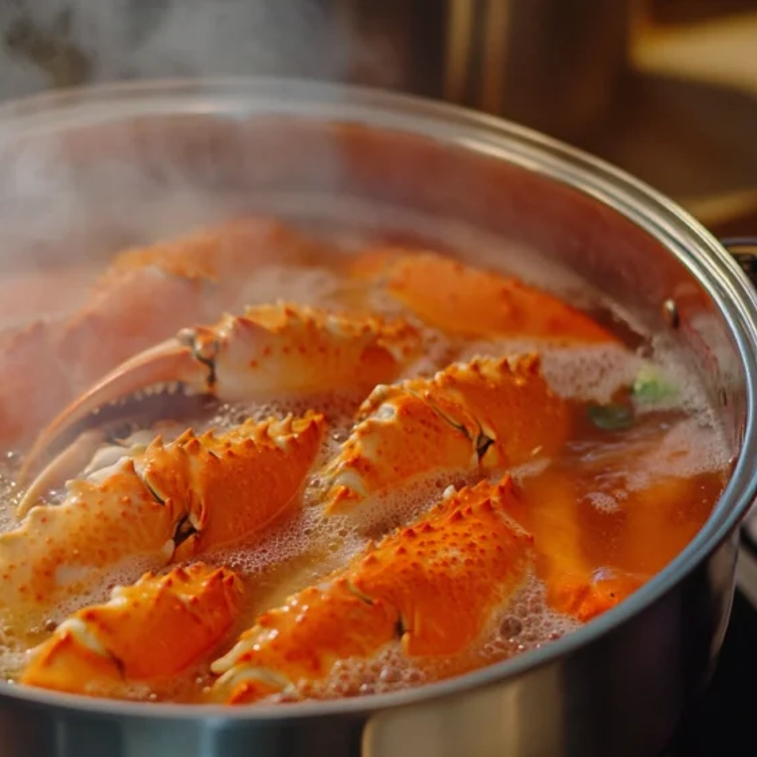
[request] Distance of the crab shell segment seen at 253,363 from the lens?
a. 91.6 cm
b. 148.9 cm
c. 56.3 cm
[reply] c. 56.3 cm
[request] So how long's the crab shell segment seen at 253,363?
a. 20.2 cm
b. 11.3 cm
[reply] b. 11.3 cm
